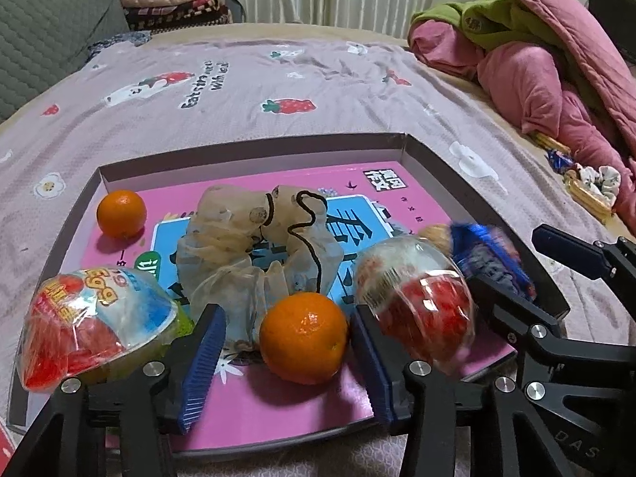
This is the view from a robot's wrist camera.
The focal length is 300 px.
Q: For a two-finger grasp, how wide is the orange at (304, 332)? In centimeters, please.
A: Approximately 3.5 cm
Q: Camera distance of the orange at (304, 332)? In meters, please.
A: Approximately 0.106 m
